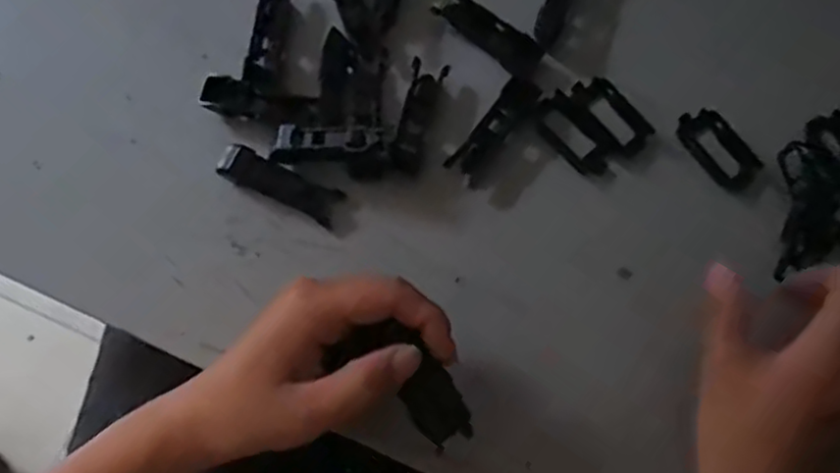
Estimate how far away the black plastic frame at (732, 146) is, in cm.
37.7
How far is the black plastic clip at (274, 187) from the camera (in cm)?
36.2
